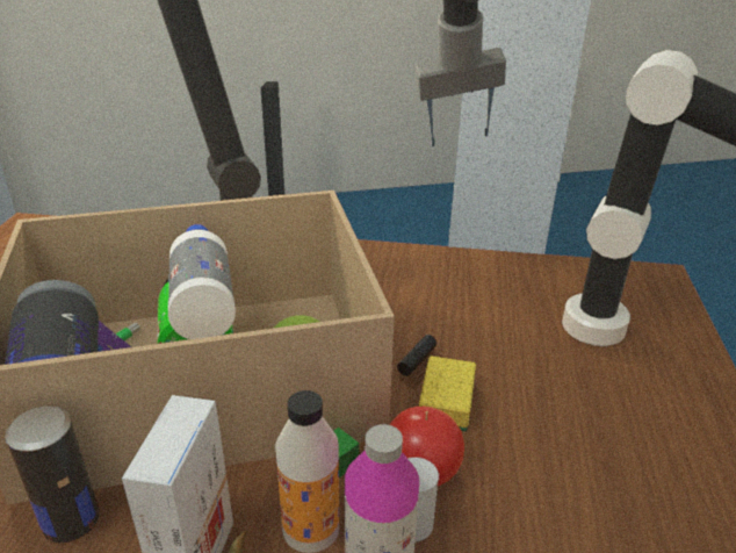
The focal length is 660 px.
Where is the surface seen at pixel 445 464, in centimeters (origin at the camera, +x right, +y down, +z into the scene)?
(7.6, 18.5, 65.4)

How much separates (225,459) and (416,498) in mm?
248

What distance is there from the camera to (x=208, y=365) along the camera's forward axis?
0.637m

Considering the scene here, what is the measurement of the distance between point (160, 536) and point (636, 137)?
2.108ft

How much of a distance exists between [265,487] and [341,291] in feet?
0.974

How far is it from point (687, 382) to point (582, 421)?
0.168 m

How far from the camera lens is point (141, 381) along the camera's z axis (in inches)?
24.73

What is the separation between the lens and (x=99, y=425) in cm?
64.4

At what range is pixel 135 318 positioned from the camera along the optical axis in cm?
92.8

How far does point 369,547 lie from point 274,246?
18.47 inches

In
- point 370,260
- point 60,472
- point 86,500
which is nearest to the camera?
point 60,472

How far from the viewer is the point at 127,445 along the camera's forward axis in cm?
66.5

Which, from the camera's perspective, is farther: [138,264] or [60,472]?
[138,264]

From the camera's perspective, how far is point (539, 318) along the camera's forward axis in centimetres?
95.0

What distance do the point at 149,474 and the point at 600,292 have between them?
616 mm

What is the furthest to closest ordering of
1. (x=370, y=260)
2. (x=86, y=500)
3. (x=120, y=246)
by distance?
(x=370, y=260) → (x=120, y=246) → (x=86, y=500)

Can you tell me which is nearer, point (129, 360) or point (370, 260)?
point (129, 360)

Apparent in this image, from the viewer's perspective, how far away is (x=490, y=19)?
2019 mm

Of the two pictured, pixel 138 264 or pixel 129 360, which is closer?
pixel 129 360

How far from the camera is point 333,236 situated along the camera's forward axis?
2.982 ft

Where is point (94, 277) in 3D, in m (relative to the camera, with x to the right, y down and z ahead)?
(-0.364, 0.001, 0.880)

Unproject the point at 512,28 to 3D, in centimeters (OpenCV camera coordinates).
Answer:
(44.2, -75.8, 202.4)

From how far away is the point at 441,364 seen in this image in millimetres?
811
